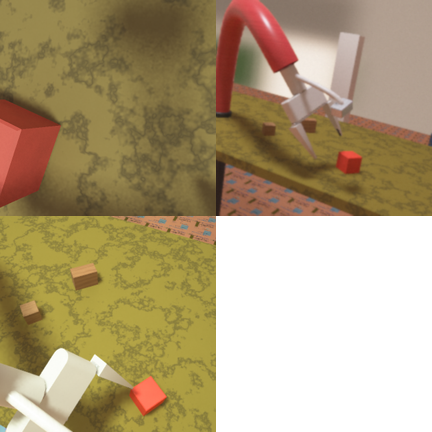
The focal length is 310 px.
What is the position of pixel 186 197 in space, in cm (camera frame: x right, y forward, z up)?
(4.4, 18.0, -5.1)

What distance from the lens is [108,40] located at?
0.196 meters

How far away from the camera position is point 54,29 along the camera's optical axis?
0.208 m

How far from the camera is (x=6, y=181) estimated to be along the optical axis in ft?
0.547

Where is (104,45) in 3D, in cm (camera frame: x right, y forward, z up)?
(-0.2, 19.7, 3.9)

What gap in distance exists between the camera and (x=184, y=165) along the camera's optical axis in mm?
181

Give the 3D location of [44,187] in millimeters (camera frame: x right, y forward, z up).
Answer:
(-44, 210, -54)

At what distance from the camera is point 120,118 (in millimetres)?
193

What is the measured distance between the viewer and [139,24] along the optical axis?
0.190 meters

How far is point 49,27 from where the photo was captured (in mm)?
209

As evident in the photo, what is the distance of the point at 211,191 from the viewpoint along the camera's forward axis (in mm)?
176

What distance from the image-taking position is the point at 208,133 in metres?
0.177
